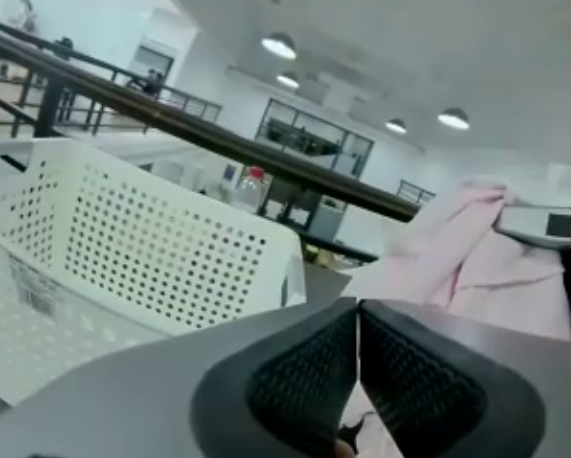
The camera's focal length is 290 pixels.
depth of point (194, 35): 461 centimeters.
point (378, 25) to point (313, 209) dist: 556 centimeters.
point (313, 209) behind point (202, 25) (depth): 442 centimeters.
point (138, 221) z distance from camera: 41 centimeters.
